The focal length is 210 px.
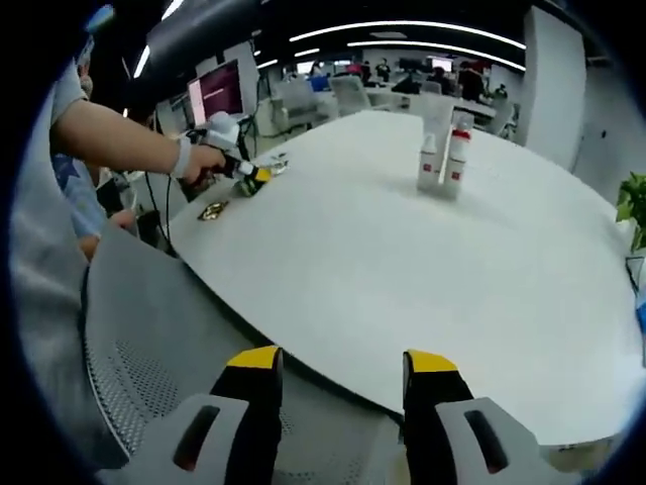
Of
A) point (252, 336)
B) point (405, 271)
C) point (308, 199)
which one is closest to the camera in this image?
point (252, 336)

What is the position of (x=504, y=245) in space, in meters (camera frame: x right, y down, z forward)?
(0.270, -0.014, 0.267)

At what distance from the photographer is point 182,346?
208mm

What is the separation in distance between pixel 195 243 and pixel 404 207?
15.54 inches

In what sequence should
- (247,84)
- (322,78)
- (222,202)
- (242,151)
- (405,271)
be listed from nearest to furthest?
(405,271), (222,202), (247,84), (242,151), (322,78)

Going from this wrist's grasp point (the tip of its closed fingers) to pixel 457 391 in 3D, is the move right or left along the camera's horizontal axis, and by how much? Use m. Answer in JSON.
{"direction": "right", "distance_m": 0.034}

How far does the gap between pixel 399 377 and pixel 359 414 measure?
0.053 metres

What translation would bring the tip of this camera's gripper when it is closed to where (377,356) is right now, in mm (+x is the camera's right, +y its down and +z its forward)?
(29, 47, 65)

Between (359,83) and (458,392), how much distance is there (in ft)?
6.702

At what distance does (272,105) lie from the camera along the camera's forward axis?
2652 millimetres

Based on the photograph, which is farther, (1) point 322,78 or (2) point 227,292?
(1) point 322,78

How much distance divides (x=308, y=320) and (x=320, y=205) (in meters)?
0.217

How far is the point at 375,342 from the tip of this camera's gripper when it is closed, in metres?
0.089

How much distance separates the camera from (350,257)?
0.285 m

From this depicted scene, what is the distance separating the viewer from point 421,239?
0.293 m

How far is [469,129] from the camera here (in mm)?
276

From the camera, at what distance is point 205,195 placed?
48.4cm

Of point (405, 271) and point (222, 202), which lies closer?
point (405, 271)

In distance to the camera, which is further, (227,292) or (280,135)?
(280,135)

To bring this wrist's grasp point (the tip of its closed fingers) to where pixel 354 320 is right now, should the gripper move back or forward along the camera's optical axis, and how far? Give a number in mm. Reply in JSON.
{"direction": "forward", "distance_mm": 96}

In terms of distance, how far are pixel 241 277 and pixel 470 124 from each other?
45.3 cm

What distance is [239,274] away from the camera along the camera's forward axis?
0.935 ft

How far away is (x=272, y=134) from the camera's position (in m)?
3.092

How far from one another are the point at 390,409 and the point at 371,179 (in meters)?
0.402

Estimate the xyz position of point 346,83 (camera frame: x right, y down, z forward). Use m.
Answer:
(0.088, -1.550, 1.491)

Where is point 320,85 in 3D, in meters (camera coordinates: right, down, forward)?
(-0.221, -2.242, 2.194)

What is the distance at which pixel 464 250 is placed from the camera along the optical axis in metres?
0.272
